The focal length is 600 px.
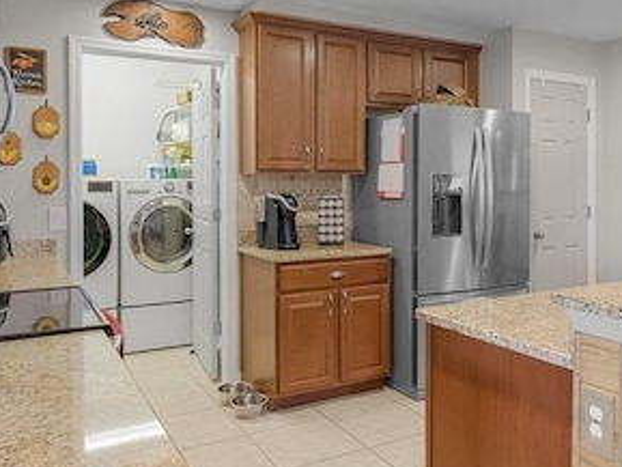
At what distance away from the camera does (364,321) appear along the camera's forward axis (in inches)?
149

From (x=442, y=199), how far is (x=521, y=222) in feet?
2.23

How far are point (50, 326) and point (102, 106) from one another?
12.1 feet

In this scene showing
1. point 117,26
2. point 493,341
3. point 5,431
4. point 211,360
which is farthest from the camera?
point 211,360

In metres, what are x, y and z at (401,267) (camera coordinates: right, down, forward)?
(0.58, 0.20, 3.75)

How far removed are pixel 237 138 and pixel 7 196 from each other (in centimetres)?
131

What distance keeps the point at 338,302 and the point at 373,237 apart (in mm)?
561

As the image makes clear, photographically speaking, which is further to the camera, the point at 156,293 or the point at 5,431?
the point at 156,293

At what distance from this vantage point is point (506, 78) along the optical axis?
13.5 ft

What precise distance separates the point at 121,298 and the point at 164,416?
1427 millimetres

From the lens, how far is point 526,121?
12.7 feet

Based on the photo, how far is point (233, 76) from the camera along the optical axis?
12.6ft

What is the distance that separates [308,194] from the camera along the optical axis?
13.6ft

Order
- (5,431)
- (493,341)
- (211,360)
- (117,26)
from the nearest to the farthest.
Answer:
(5,431), (493,341), (117,26), (211,360)

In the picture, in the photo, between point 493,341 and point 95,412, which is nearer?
point 95,412

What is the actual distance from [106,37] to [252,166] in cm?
112

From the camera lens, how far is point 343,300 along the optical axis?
3.70m

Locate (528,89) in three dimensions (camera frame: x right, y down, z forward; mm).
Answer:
(1586, -1053, 4136)

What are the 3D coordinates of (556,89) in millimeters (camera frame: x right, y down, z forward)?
(1856, -1091, 4267)

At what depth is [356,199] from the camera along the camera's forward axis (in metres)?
4.20

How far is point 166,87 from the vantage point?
17.6 feet

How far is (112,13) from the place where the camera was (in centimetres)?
353
